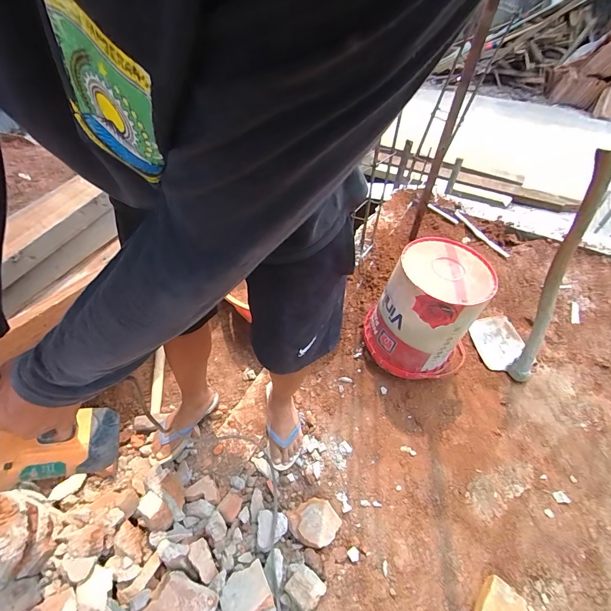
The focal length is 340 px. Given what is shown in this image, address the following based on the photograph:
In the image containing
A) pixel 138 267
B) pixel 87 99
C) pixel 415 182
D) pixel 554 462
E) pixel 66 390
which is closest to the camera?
pixel 87 99

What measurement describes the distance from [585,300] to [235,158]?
72.46 inches

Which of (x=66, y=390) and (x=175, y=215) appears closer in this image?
(x=175, y=215)

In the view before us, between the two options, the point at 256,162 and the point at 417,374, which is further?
the point at 417,374

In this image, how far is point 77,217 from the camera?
104.4 centimetres

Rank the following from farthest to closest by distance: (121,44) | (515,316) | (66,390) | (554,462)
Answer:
(515,316) → (554,462) → (66,390) → (121,44)

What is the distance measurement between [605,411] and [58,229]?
1839 mm

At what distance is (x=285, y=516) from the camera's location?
0.84 meters

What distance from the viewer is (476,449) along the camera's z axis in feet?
3.39

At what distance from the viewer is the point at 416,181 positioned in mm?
1994

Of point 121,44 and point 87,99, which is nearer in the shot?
point 121,44

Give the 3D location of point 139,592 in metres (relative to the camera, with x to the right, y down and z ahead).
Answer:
(-0.363, 0.629, 0.709)

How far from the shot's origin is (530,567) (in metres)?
0.85

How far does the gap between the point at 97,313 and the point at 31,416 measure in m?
0.17

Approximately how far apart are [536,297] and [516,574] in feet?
3.37

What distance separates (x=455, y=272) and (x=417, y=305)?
6.22 inches

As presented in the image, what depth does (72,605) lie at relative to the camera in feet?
2.23

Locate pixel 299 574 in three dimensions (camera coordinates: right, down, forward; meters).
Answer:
(-0.014, 0.632, 0.769)

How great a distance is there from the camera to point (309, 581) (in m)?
0.76

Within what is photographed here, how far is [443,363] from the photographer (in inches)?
46.25

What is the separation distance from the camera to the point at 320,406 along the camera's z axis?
43.93 inches

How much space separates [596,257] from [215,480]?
77.56 inches

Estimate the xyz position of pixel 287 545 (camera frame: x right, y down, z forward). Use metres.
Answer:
(-0.046, 0.610, 0.834)
